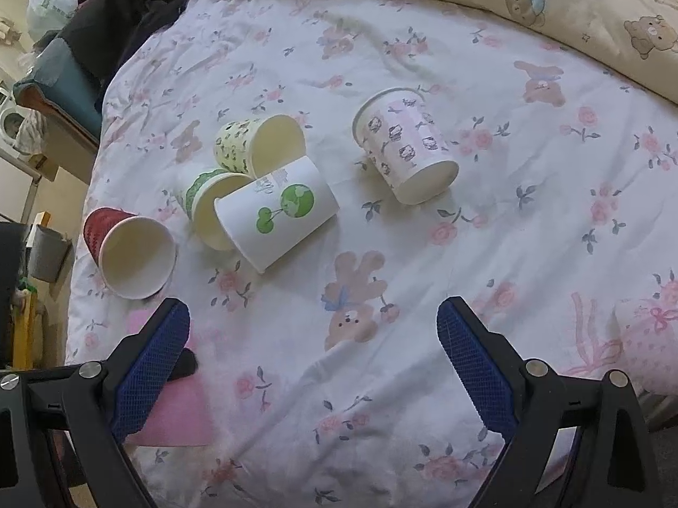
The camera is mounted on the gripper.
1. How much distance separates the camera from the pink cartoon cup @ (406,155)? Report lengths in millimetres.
217 mm.
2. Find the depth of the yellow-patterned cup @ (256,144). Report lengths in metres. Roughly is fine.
0.27 m.
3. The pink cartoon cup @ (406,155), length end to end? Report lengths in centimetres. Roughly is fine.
9 cm.
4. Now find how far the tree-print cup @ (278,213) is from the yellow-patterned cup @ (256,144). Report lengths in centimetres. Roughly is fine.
7 cm.
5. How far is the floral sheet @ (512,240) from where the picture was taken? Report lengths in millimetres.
203 mm.
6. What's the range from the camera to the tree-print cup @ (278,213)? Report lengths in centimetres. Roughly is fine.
23 cm.
